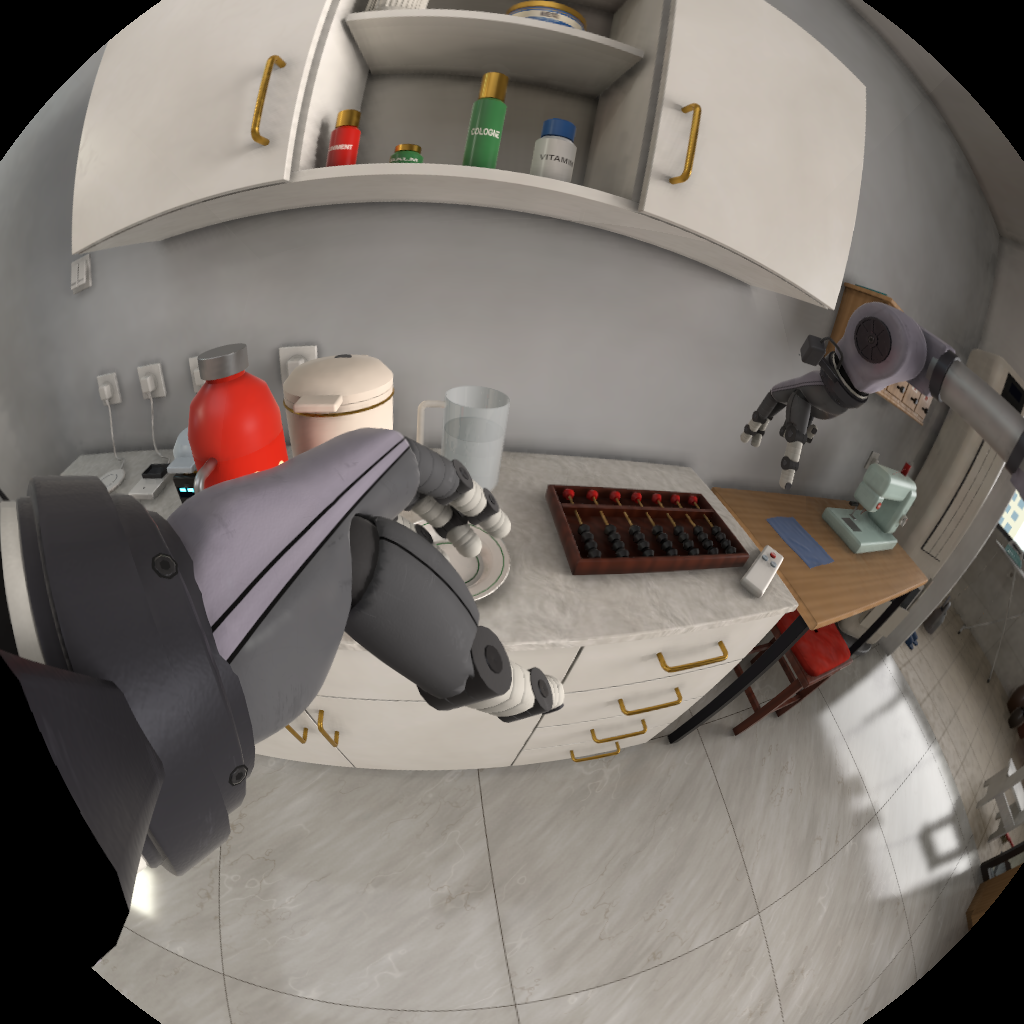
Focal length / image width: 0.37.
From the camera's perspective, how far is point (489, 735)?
69.0cm

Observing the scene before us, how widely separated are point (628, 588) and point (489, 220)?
2.193 feet

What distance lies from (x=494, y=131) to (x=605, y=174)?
199 mm

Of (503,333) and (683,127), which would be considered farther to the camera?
(503,333)

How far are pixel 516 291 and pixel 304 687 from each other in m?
0.717

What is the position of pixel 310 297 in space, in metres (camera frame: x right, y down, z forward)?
(-0.379, -0.403, 0.552)

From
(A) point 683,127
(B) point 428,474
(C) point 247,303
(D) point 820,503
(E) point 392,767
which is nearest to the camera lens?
(B) point 428,474

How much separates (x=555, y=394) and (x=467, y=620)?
28.98 inches

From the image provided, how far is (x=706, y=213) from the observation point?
33.7 cm

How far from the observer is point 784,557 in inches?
29.30

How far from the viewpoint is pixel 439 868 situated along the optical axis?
2.198 ft

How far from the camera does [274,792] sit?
0.724 m

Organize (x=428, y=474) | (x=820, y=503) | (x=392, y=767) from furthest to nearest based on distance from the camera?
1. (x=820, y=503)
2. (x=392, y=767)
3. (x=428, y=474)

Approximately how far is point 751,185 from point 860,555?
1.100 metres

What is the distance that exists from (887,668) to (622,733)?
204.8 centimetres

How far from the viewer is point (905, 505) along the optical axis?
782 millimetres

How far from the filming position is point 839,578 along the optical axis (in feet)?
2.323

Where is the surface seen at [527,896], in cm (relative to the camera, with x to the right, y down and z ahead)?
(4.2, 104.1, 62.7)

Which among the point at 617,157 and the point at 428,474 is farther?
the point at 617,157

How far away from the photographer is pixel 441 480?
0.484ft

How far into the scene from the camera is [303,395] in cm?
42.3

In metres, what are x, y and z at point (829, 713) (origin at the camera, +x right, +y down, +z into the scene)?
(1.475, 0.936, 1.108)

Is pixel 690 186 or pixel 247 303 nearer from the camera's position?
pixel 690 186
